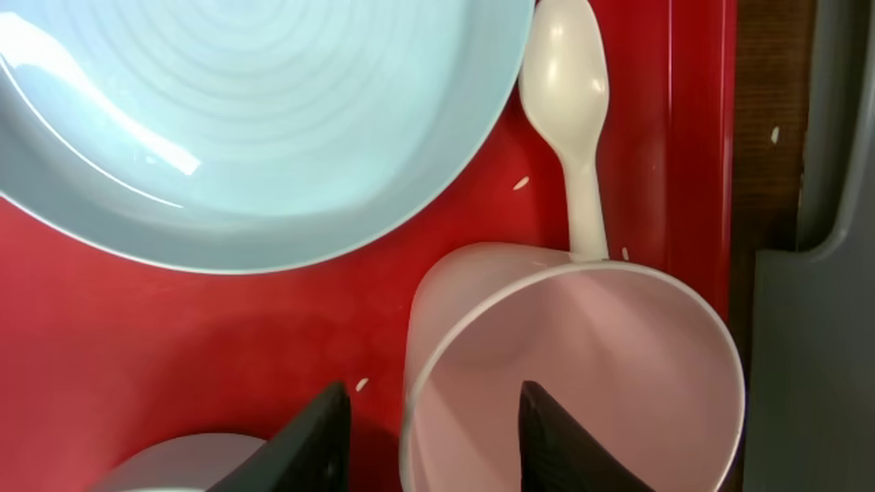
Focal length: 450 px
### For a student exercise: find the displacement, in the gripper frame, from the fingertips to the white spoon. Tell me briefly.
1.7 in right, 2.3 in up and 3.6 in forward.

### The pink cup and the red tray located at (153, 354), which one is more close to the robot fingers? Answer in a sentence.
Closest is the pink cup.

